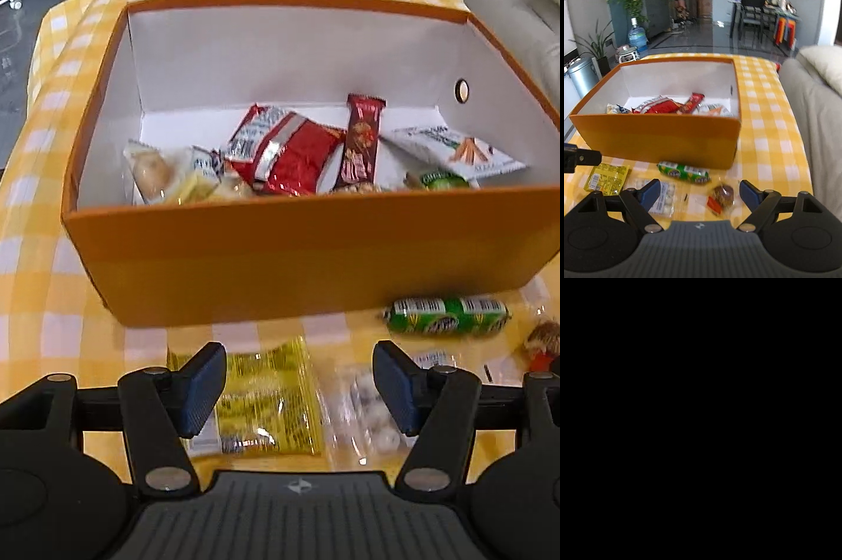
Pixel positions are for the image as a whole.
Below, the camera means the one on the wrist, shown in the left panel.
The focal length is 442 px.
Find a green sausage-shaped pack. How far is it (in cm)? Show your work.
Location: (448, 316)
Opposite edges: (447, 298), (447, 336)
Size in pixels = 336 - 298 = 38 px
True size ≈ 2.3 cm
Depth = focal length * true size / size in pixels = 442 * 2.3 / 38 = 26.8 cm
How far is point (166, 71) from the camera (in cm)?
33.5
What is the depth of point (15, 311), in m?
0.25
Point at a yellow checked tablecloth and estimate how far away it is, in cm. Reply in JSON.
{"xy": [21, 266], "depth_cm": 26.7}
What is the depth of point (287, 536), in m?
0.05
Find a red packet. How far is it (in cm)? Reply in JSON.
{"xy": [291, 151], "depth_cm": 30.6}
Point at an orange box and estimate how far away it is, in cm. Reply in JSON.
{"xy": [333, 260], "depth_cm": 22.3}
